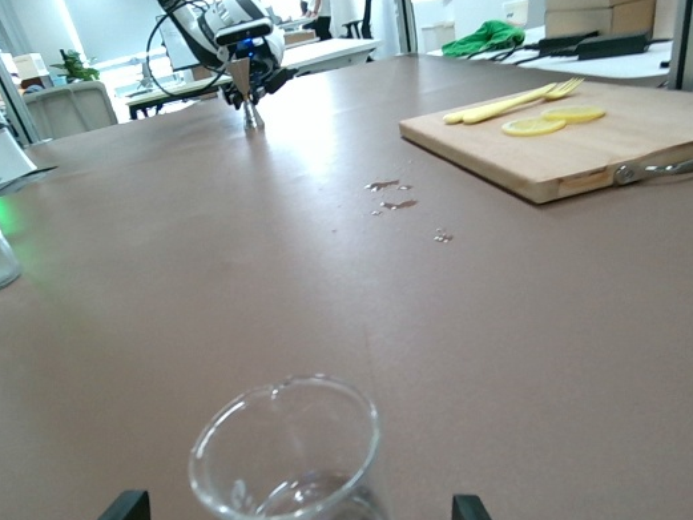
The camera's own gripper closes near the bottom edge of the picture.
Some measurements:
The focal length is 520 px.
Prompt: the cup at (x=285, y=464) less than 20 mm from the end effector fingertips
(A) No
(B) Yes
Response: A

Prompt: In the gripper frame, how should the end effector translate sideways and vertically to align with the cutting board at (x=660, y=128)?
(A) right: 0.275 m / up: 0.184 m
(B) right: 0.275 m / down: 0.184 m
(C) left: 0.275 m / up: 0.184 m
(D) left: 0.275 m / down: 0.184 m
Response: A

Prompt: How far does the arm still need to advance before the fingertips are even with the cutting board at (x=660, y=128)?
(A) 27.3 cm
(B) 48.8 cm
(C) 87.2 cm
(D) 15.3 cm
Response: A

